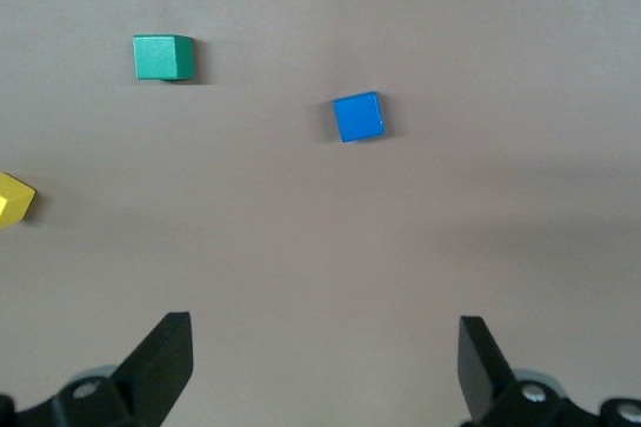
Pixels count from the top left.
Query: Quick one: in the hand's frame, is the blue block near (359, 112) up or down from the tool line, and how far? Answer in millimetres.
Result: up: 73 millimetres
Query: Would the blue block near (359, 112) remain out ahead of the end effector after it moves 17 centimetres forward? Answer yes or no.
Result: yes
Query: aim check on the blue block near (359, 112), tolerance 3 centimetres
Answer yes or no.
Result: no
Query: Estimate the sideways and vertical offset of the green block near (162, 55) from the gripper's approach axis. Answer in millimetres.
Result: left: 206 millimetres and up: 136 millimetres
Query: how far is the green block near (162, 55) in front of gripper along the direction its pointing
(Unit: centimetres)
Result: roughly 36.1 centimetres
